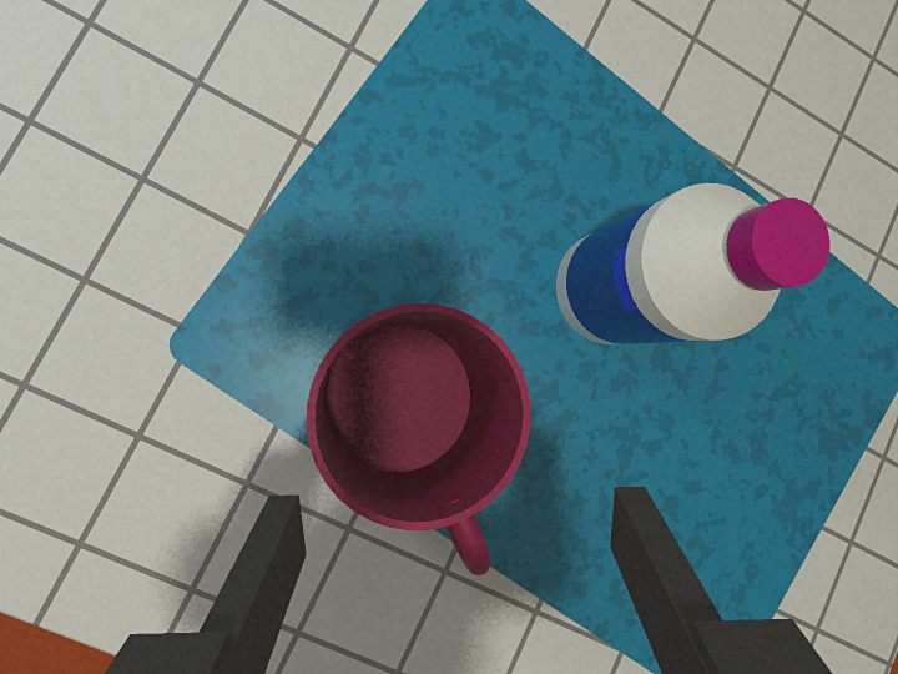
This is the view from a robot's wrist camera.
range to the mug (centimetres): 29.8
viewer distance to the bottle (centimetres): 21.4
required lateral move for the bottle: right
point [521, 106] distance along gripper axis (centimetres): 21.2
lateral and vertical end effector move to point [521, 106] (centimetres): right by 3.9, then up by 11.5
